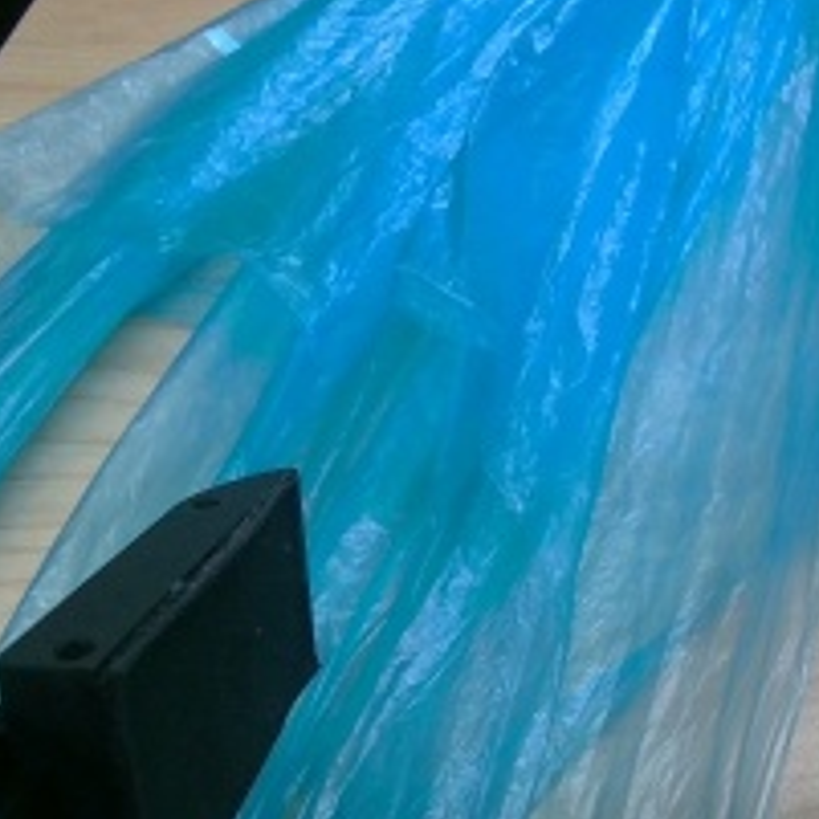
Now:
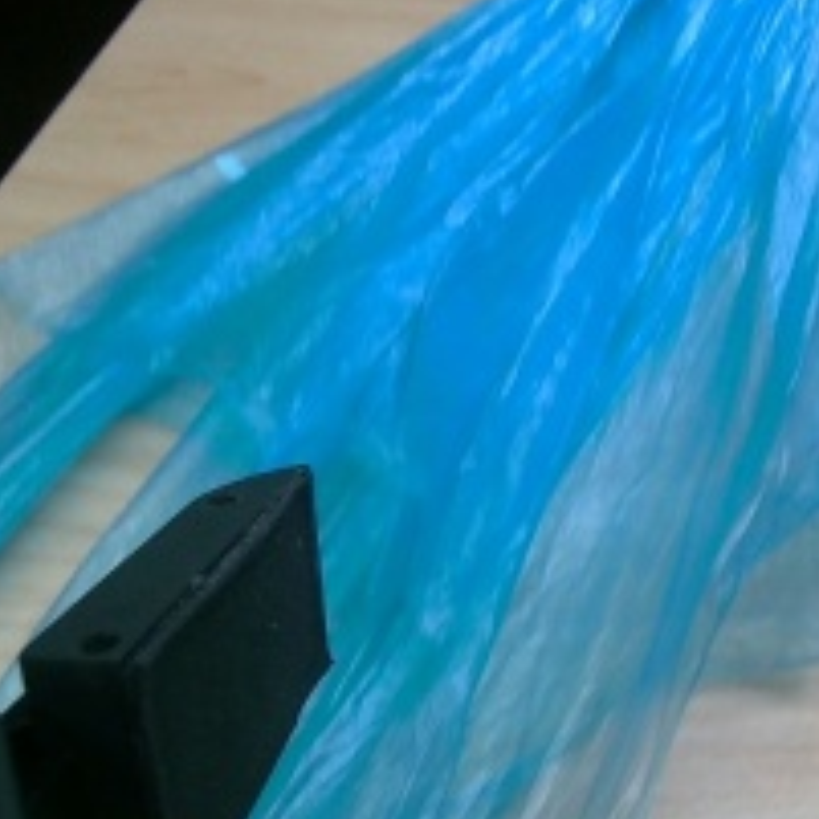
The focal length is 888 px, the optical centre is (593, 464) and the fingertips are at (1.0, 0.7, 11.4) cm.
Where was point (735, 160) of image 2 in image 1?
[779, 1]
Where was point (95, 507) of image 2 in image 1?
[109, 414]
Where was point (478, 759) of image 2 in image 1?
[587, 653]
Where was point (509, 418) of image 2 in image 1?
[573, 275]
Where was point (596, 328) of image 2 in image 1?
[656, 175]
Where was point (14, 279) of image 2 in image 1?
out of view
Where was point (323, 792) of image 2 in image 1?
[416, 695]
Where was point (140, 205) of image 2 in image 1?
[127, 84]
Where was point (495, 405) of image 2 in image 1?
[555, 261]
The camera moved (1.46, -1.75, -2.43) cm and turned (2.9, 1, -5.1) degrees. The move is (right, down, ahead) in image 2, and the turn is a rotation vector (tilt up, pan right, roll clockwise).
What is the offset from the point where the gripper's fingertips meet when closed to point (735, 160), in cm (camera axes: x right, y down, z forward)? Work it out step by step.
Same point in image 1: (779, 1)
Lens distortion: small
Without the rotation = (779, 1) rotated by (-2.9, -1, 5.1) degrees = (796, 75)
Parallax in y = 75 - 160 = -85 px
Pixels from centre = 75 - 464 = -389 px
Depth = (focal length * move down - pixels from centre * move ahead) / parallax = (888 * (-1.75) - (-389) * (-2.43)) / (-85) = (-1554 - 945.27) / (-85) = -2499.27 / (-85) = 29.4 cm
Right of the camera = (x - centre x) * depth / focal length = (735 - 593) * 29.4 / 888 = 4.7 cm
Down from the camera = (y - centre y) * depth / focal length = (160 - 464) * 29.4 / 888 = -10.1 cm
From the fingertips = (right, down, depth) - fingertips = (4.7, -10.1, 29.4) - (1.0, 0.7, 11.4) = (3.7, -10.8, 18.0) cm
If I closed now, would that point be between the fingertips? no
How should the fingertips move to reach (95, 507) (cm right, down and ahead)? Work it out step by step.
Same point in image 1: (109, 414)
Lens distortion: small
Without the rotation = (109, 414) rotated by (-2.9, -1, 5.1) degrees = (95, 415)
Parallax in y = 415 - 507 = -92 px
Pixels from centre = 415 - 464 = -49 px
Depth = (focal length * move down - pixels from centre * move ahead) / parallax = (888 * (-1.75) - (-49) * (-2.43)) / (-92) = (-1554 - 119.07) / (-92) = -1673.07 / (-92) = 18.2 cm
Right of the camera = (x - centre x) * depth / focal length = (95 - 593) * 18.2 / 888 = -10.2 cm
Down from the camera = (y - centre y) * depth / focal length = (507 - 464) * 18.2 / 888 = 0.9 cm
From the fingertips = (right, down, depth) - fingertips = (-10.2, 0.9, 18.2) - (1.0, 0.7, 11.4) = (-11.2, 0.2, 6.8) cm
If I closed now, would that point be between the fingertips? no
